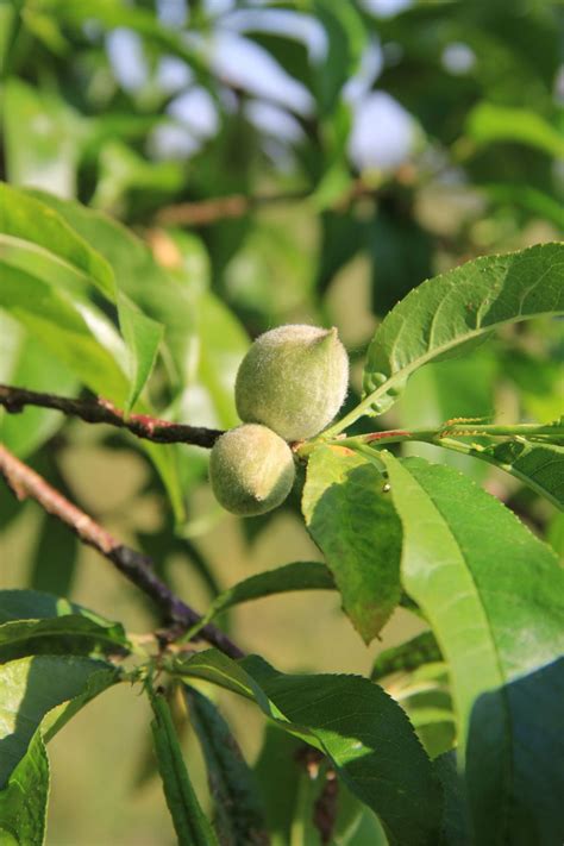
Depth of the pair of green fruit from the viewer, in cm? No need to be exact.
37 centimeters.
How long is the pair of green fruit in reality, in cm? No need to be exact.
5 centimeters.
